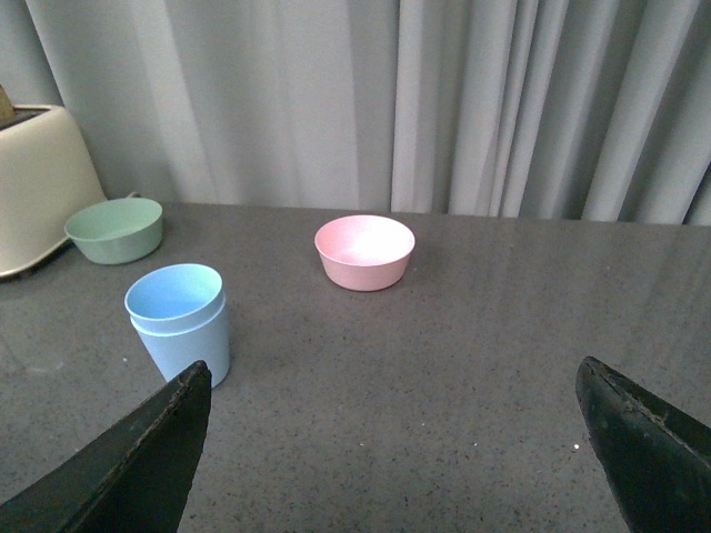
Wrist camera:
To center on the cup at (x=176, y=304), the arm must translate left.
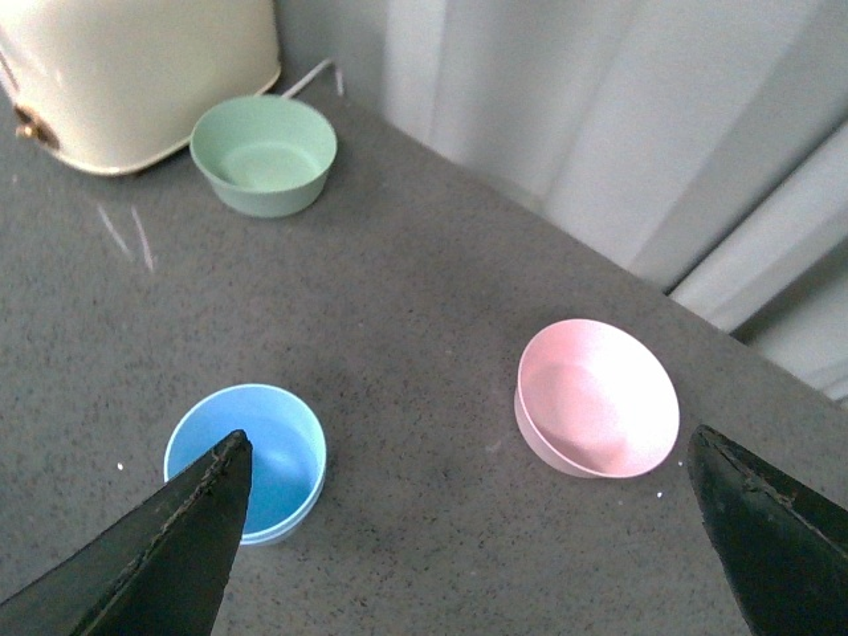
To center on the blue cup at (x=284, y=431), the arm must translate left.
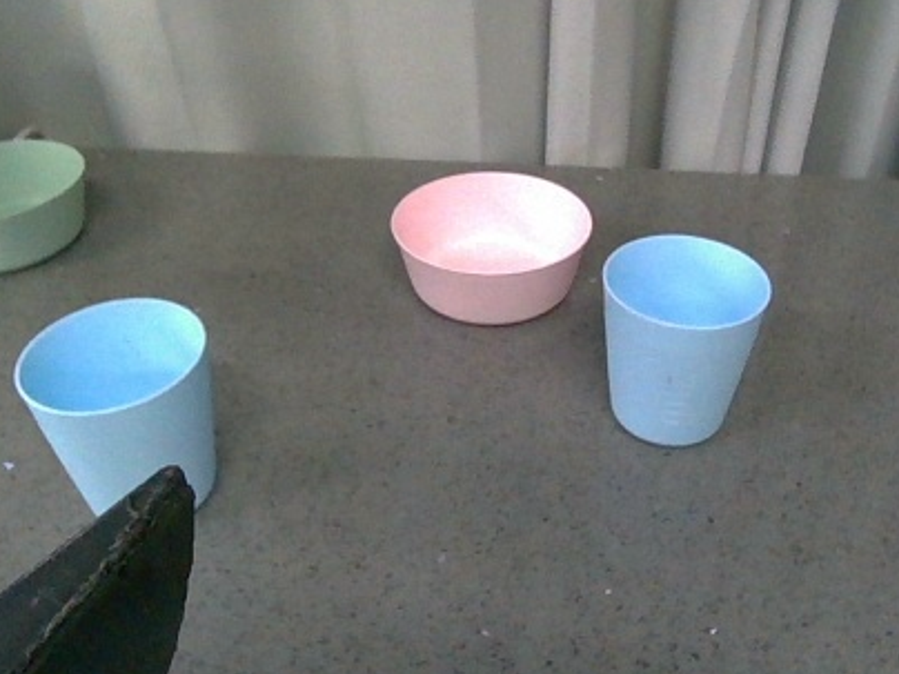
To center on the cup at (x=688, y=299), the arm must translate right.
